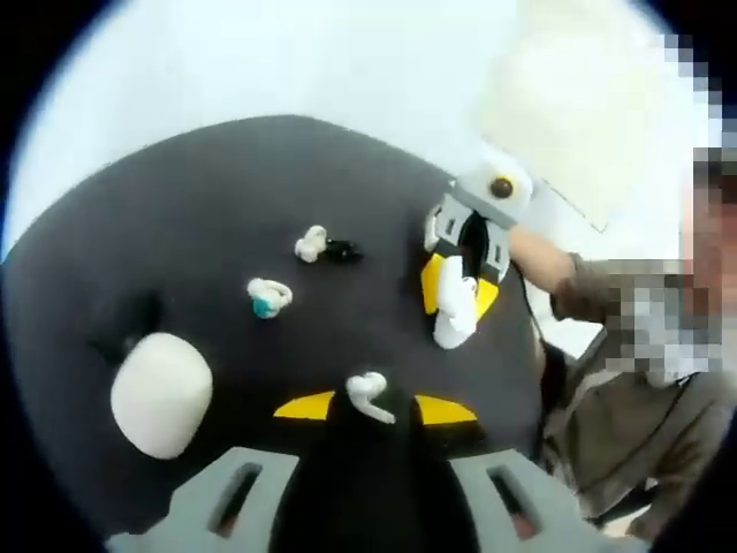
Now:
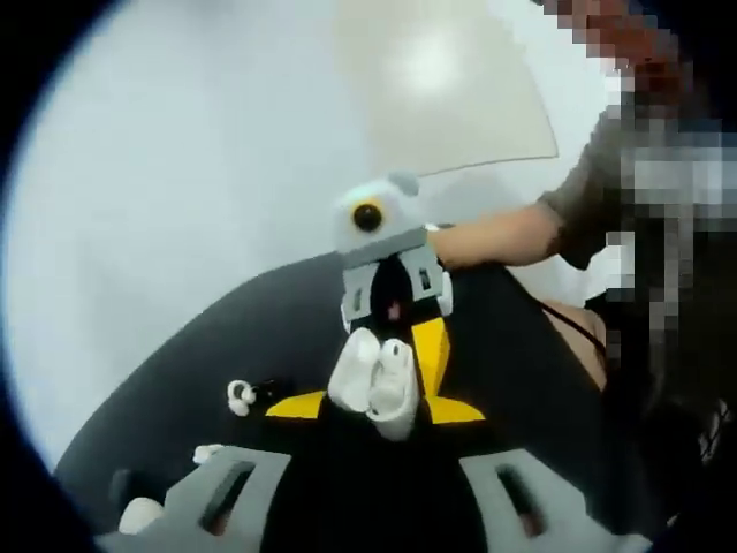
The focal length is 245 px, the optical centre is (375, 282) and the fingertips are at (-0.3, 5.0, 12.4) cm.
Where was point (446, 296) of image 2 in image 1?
[502, 276]
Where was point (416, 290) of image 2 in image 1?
[490, 256]
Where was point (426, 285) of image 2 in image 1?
[497, 258]
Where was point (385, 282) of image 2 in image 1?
[471, 227]
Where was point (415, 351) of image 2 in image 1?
[476, 296]
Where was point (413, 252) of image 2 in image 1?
[497, 229]
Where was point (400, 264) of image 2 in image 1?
[485, 228]
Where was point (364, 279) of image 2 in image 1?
[460, 215]
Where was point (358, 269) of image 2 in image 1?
[459, 204]
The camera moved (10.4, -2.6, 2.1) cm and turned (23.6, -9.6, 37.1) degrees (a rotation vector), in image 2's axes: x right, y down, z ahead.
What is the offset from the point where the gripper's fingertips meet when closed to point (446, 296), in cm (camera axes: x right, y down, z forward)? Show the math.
Same point in image 1: (502, 276)
Lens distortion: too large to triangulate
Estimated depth ≈ 16.4 cm
Right of the camera ≈ 4.9 cm
Down from the camera ≈ 1.0 cm
Offset = (right, down, depth) − fingertips = (4.9, 1.0, 16.4) − (-0.3, 5.0, 12.4) = (5.2, -4.0, 4.0) cm
If I closed now, would that point be between the fingertips? no
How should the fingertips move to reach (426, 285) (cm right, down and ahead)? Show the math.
Same point in image 1: (497, 258)
Lens distortion: too large to triangulate
Estimated depth ≈ 17.8 cm
Right of the camera = (x − centre x) × depth ÷ focal length = (426 − 375) × 17.8 ÷ 245 = 3.7 cm
Down from the camera = (y − centre y) × depth ÷ focal length = (285 − 282) × 17.8 ÷ 245 = 0.2 cm
Offset = (right, down, depth) − fingertips = (3.7, 0.2, 17.8) − (-0.3, 5.0, 12.4) = (4.0, -4.8, 5.4) cm
If I closed now, would that point be between the fingertips? no
